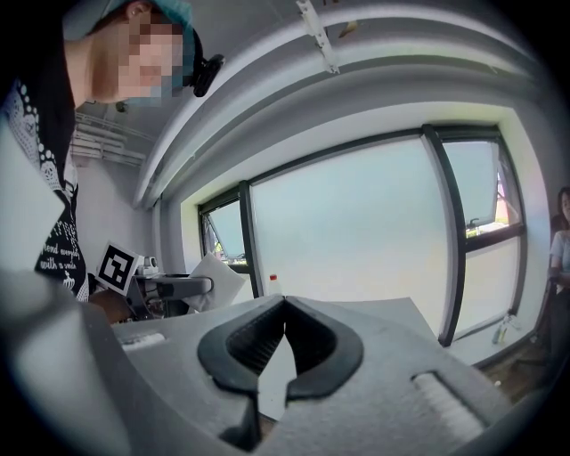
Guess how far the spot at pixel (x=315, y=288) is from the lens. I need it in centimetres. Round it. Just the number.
105
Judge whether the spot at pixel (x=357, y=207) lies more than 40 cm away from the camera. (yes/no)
yes
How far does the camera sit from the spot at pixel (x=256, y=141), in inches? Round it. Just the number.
35
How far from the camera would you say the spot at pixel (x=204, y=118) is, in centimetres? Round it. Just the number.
69
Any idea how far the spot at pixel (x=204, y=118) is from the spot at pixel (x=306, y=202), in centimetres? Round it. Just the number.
100
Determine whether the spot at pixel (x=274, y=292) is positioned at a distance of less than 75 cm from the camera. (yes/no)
yes
